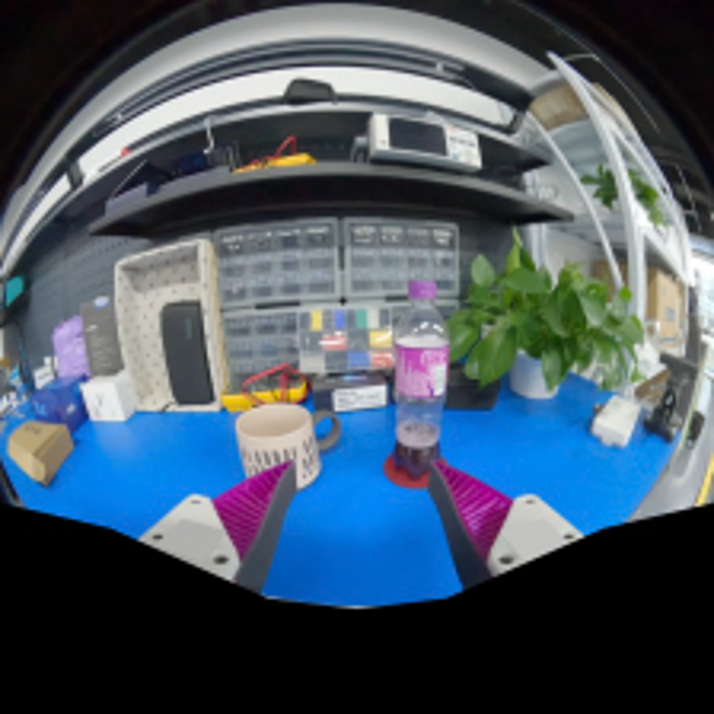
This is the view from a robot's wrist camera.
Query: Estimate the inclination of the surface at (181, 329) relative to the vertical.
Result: about 2 degrees
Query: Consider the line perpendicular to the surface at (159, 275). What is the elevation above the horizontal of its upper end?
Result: about 2 degrees
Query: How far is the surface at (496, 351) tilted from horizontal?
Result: about 61 degrees
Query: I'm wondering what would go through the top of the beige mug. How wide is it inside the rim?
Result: about 0.088 metres
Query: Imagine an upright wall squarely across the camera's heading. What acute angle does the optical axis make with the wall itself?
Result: about 74 degrees
